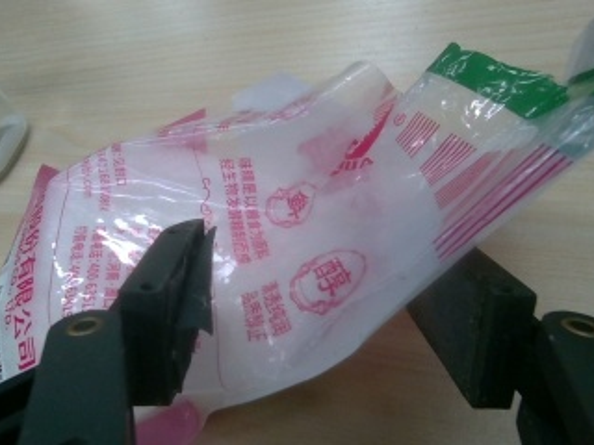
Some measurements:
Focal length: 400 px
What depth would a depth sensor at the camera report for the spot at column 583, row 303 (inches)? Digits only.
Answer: 5.2
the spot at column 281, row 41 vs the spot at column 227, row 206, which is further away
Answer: spot at column 281, row 41
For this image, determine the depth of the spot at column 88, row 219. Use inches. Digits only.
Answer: 3.9
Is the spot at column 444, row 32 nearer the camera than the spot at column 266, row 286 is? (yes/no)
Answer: No.
